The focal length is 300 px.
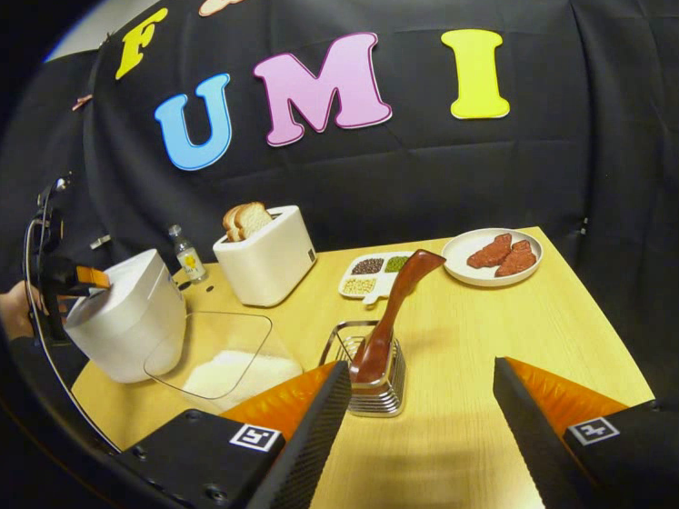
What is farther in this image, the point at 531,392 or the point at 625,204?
the point at 625,204

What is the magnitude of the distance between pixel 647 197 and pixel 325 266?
83.9 cm

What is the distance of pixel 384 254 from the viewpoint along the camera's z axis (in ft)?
2.14

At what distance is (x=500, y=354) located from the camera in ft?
1.04

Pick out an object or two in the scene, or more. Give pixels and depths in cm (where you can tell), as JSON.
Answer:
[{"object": "wire chopstick holder", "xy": [379, 375]}, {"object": "brown wooden spoon", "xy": [394, 312], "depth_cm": 31.2}, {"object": "small bottle", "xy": [183, 253], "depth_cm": 77.8}, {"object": "cream toaster", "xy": [266, 257], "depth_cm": 57.9}, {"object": "rice cooker", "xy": [130, 325]}]

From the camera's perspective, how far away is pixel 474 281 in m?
0.45

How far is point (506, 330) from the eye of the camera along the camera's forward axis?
34.7 centimetres

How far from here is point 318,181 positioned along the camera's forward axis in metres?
0.78

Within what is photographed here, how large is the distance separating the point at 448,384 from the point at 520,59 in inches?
33.29

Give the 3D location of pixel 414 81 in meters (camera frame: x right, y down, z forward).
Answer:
(0.157, -0.490, 0.594)

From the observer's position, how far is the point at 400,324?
0.44 meters

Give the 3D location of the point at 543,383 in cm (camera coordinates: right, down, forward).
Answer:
(8.1, 6.6, 9.1)

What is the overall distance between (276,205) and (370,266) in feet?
1.26

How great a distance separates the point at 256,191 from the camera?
0.83 m

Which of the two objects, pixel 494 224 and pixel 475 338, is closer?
pixel 475 338

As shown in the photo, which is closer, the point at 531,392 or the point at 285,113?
the point at 531,392

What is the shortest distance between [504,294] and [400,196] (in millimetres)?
433

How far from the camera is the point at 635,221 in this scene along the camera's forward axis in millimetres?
446
